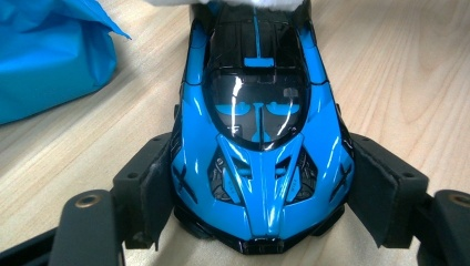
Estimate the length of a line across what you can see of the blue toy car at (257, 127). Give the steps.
Real size: about 6.0 cm
Opposite edges: (174, 128), (345, 126)
Size in the image = sqrt((345 - 174)^2 + (128 - 126)^2) = 171 px
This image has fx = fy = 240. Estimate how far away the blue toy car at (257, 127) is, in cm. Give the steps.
Distance = focal length * real size / size in the image = 240 * 6.0 / 171 = 8.4 cm
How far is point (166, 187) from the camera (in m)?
0.077
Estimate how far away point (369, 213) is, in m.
0.072
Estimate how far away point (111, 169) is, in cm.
10.8
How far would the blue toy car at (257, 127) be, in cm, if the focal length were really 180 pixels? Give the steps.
Distance = focal length * real size / size in the image = 180 * 6.0 / 171 = 6.3 cm
